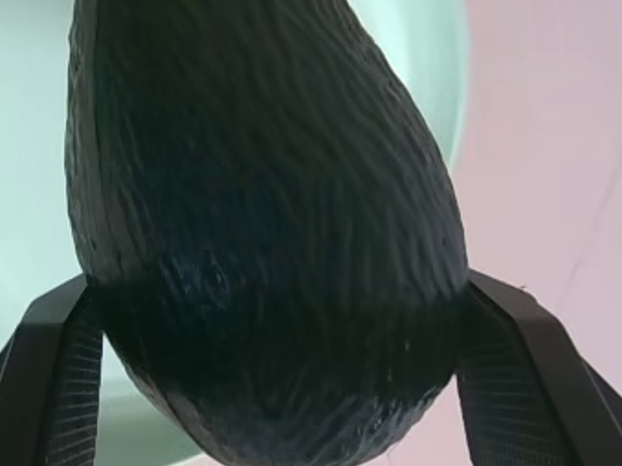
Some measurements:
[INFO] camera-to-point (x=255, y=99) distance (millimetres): 93
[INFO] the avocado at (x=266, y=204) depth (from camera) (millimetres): 93
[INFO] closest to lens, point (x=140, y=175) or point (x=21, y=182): point (x=140, y=175)
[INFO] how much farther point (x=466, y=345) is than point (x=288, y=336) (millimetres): 22
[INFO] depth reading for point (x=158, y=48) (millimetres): 92
